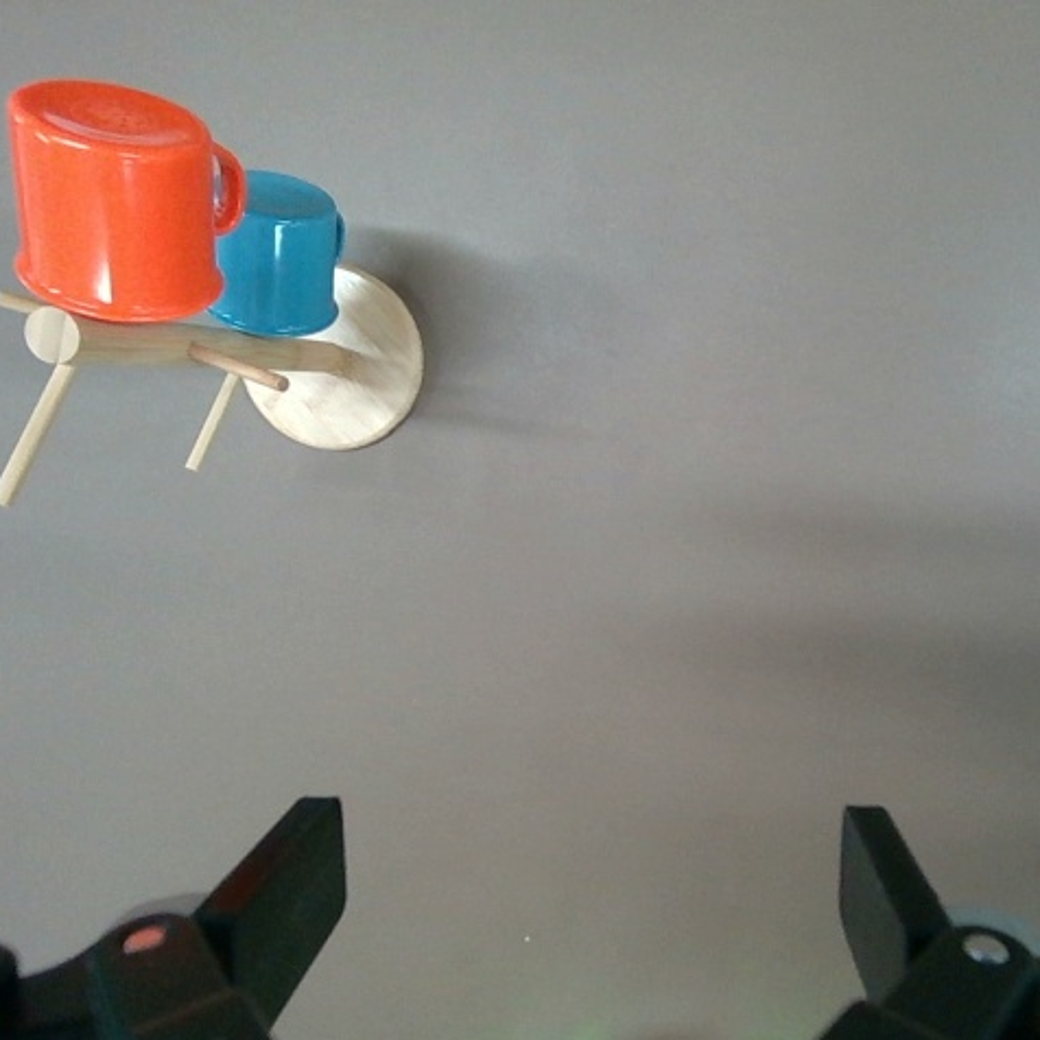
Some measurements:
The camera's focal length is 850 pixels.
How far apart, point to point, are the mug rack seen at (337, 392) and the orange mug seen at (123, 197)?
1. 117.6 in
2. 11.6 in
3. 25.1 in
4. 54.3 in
2
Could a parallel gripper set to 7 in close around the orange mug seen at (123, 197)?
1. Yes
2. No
1
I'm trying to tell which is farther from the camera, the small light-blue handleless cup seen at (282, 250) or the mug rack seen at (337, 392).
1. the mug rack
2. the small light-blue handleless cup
1
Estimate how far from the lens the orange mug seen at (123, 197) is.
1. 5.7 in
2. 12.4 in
2
